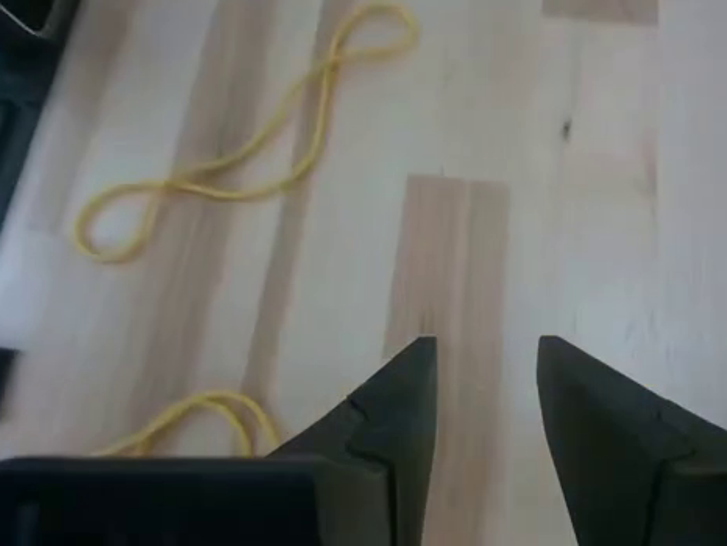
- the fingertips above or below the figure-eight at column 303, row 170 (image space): below
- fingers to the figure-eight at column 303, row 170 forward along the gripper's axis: 9 centimeters
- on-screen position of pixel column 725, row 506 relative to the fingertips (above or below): below
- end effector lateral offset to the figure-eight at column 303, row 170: left 6 centimeters
